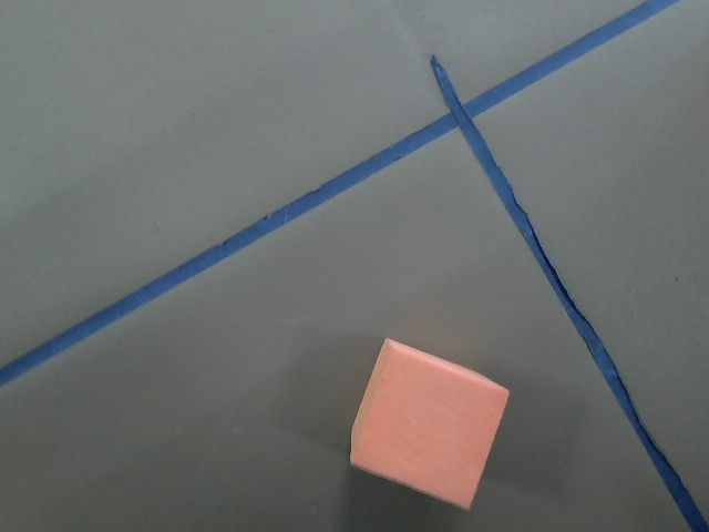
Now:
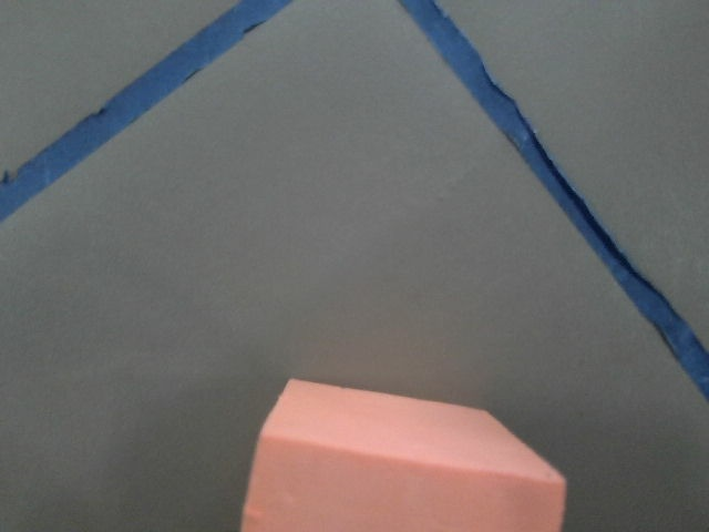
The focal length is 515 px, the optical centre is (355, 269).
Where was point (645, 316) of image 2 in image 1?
[579, 334]
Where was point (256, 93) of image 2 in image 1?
[395, 191]
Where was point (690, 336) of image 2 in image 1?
[602, 348]
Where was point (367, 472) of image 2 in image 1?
[439, 371]
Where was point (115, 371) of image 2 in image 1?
[306, 321]
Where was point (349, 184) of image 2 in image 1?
[436, 244]
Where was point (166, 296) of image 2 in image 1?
[336, 287]
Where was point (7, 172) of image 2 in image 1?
[267, 214]
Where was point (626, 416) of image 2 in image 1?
[562, 384]
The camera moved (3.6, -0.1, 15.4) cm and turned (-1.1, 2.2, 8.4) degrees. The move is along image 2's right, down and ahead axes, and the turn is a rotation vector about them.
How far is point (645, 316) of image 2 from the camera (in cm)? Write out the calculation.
Same point in image 1: (579, 334)
Lens distortion: small
Without the rotation = (579, 334) rotated by (1.1, -2.2, -8.4) degrees = (562, 292)
Parallax in x = 562 - 645 = -83 px
Pixels from centre = 562 - 355 = 207 px
Depth = (focal length × move right - pixels from centre × move ahead) / parallax = (515 × 3.6 - 207 × 15.4) / (-83) = (1854 - 3187.8) / (-83) = -1333.8 / (-83) = 16.1 cm
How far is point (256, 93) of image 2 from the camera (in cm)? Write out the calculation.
Same point in image 1: (395, 191)
Lens distortion: small
Without the rotation = (395, 191) rotated by (1.1, -2.2, -8.4) degrees = (363, 177)
Parallax in x = 363 - 256 = 107 px
Pixels from centre = 363 - 355 = 8 px
Depth = (focal length × move right - pixels from centre × move ahead) / parallax = (515 × 3.6 - 8 × 15.4) / 107 = (1854 - 123.2) / 107 = 1730.8 / 107 = 16.2 cm
